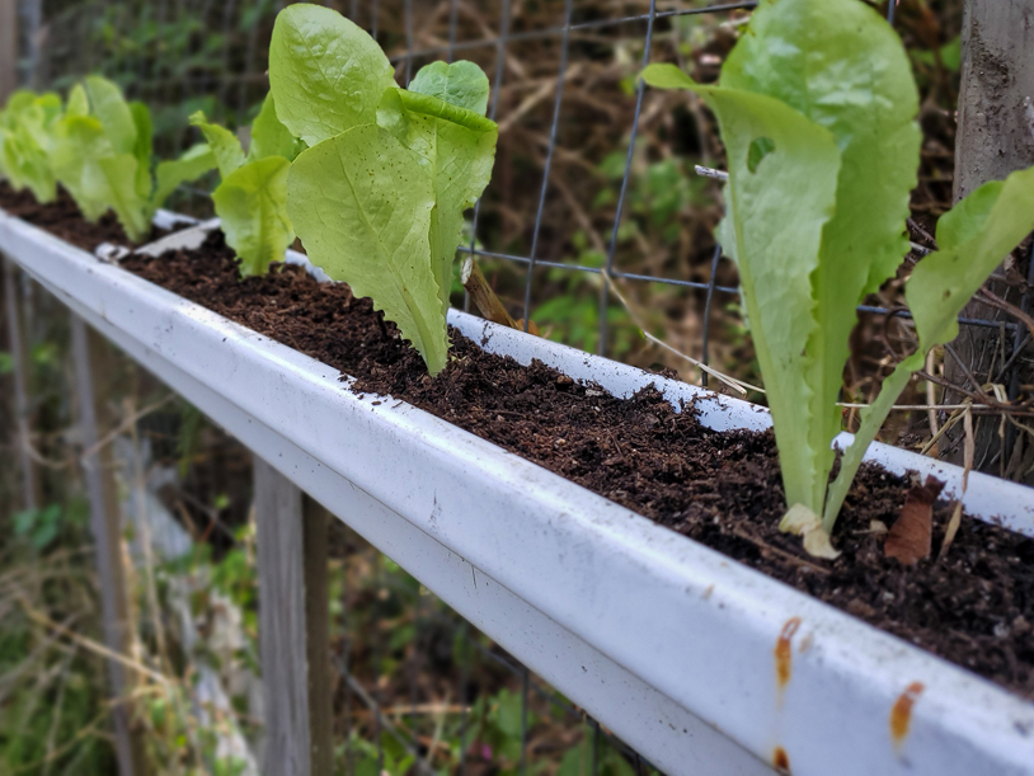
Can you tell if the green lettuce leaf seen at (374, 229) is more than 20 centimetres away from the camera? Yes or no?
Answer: Yes.
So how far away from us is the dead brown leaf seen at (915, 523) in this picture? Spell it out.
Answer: Twenty-eight centimetres.
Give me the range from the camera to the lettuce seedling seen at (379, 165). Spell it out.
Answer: Thirty-six centimetres.
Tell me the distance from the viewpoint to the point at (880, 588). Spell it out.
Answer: Twenty-six centimetres.
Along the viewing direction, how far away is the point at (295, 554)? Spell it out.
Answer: Fifty-nine centimetres.
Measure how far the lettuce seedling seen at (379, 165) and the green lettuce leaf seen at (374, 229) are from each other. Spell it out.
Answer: Three centimetres.
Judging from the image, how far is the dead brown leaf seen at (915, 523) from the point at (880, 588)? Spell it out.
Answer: Three centimetres.
